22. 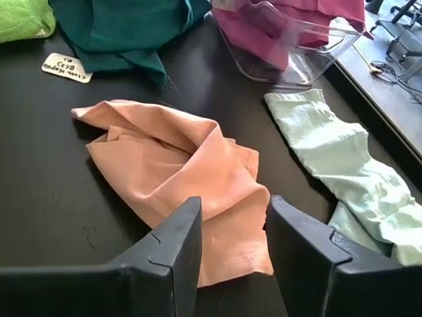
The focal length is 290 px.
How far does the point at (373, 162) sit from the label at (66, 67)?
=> 15.5 inches
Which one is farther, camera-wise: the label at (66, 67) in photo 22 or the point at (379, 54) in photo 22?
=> the point at (379, 54) in photo 22
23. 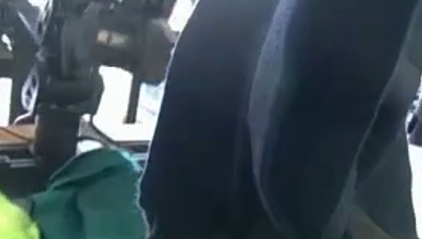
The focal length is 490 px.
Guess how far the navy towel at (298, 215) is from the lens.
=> 3.3 inches
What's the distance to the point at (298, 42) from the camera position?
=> 3.3 inches
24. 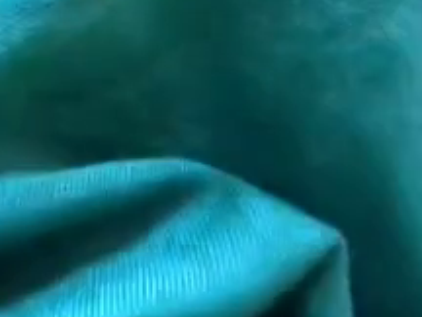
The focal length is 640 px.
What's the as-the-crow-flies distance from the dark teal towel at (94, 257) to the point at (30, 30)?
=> 1.4 inches
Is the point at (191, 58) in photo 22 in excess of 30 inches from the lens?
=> no
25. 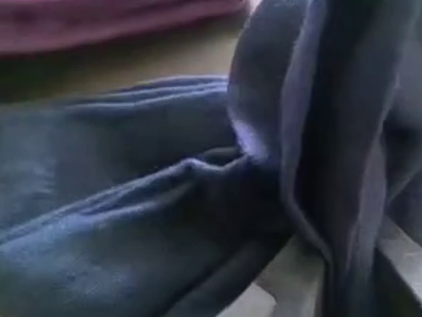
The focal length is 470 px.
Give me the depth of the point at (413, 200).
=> 4.0 inches
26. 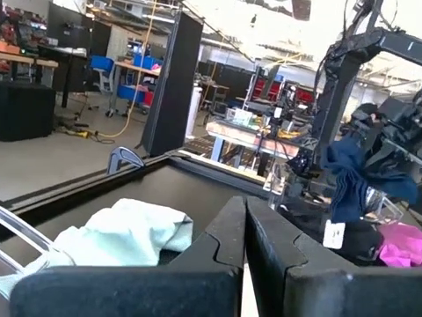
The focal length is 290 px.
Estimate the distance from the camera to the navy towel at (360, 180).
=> 19.2 inches
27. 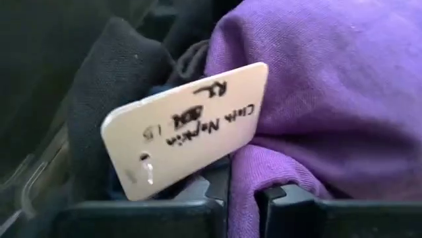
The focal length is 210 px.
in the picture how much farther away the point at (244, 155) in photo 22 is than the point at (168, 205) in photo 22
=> 4.0 inches
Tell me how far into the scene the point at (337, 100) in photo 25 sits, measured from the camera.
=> 3.6 inches
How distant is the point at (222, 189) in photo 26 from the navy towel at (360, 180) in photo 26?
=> 13.9 inches
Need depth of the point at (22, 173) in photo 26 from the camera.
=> 109.7 inches
